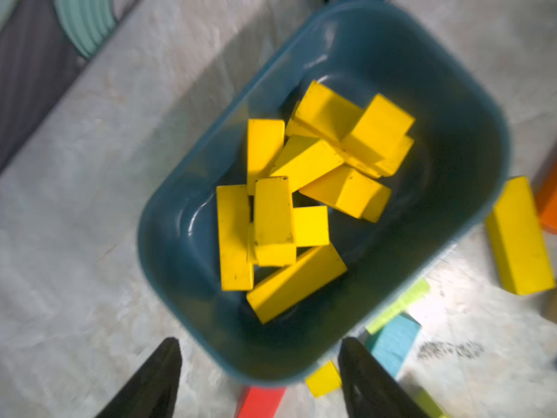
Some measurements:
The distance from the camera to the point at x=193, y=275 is 209 mm.
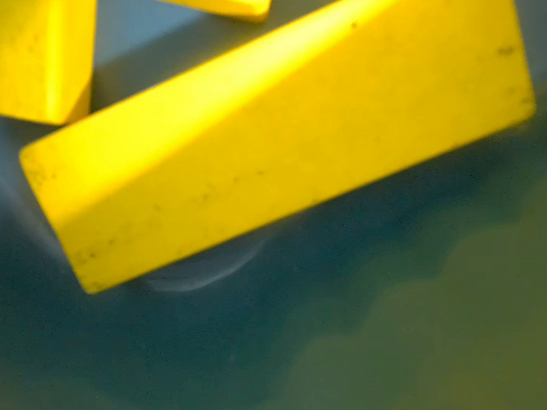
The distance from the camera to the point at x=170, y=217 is 68 mm.
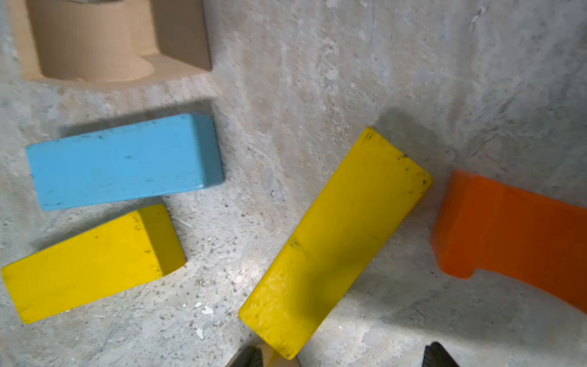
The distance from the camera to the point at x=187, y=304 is 147 mm.
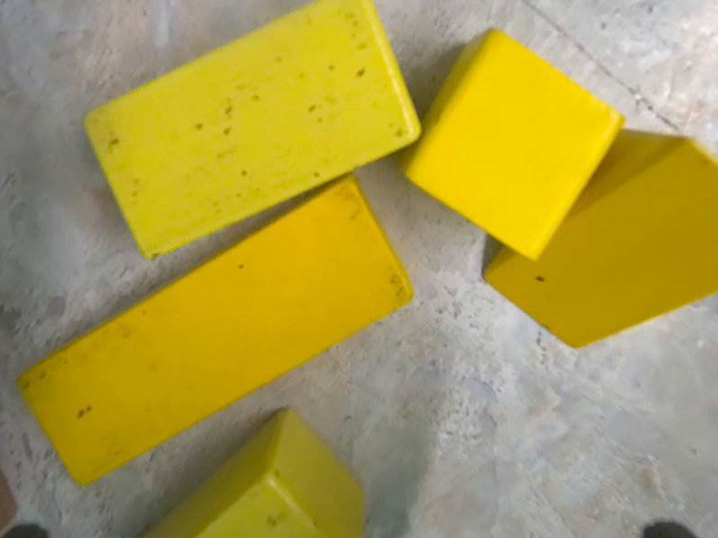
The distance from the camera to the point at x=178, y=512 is 155 mm.
